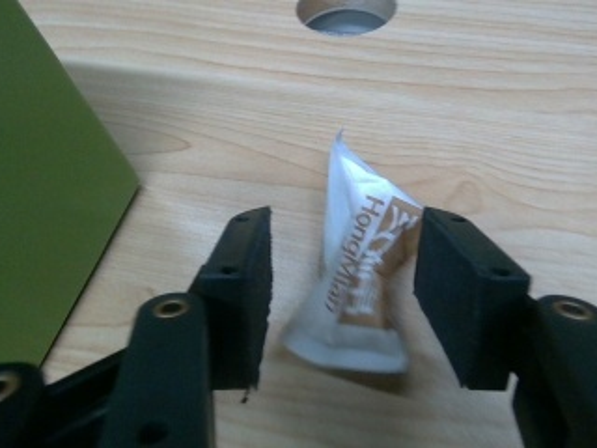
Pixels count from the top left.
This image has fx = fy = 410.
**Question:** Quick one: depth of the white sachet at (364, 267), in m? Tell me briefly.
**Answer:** Looks like 0.097 meters.

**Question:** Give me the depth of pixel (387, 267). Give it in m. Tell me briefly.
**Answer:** Maybe 0.098 meters.

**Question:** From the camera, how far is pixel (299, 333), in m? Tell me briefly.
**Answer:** Roughly 0.107 meters.

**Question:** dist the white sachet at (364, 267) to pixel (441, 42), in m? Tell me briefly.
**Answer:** approx 0.139 meters

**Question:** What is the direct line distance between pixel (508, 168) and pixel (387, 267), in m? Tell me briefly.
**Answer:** 0.077 meters or so.

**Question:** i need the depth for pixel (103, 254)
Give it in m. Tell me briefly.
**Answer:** Estimated at 0.139 meters.

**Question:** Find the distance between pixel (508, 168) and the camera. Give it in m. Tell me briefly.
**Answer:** About 0.144 meters.

